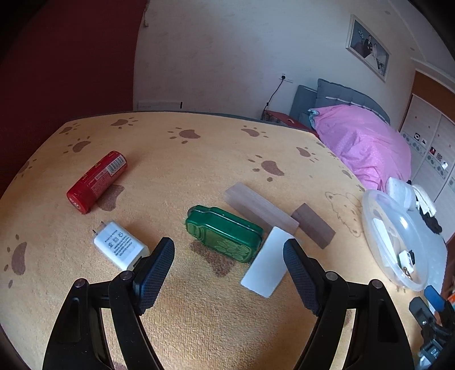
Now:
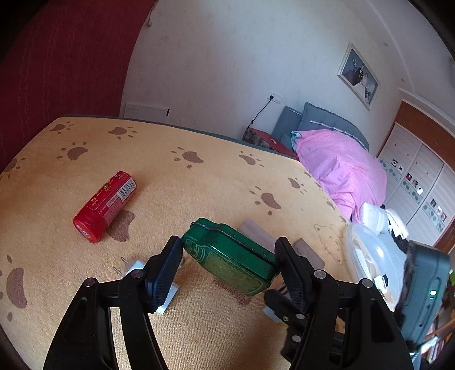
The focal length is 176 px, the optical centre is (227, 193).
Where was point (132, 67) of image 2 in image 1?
[137, 67]
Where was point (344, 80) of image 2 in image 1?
[354, 53]
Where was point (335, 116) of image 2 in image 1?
[350, 90]
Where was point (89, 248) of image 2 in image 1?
[80, 219]
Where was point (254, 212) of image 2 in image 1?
[250, 178]
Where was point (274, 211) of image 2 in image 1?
[275, 177]
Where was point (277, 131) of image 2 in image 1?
[294, 111]
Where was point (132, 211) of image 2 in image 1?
[122, 185]
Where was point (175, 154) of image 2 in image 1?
[172, 133]
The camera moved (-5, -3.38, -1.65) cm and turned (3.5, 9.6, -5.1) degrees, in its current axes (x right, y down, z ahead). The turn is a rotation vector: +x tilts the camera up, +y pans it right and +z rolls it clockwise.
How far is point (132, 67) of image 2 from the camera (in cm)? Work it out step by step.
Same point in image 1: (137, 67)
Lens distortion: too large to triangulate
Depth by eye ≈ 100.5 cm
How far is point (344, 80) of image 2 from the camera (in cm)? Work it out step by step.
Same point in image 1: (354, 53)
Lens distortion: too large to triangulate
Depth by eye ≈ 153.5 cm
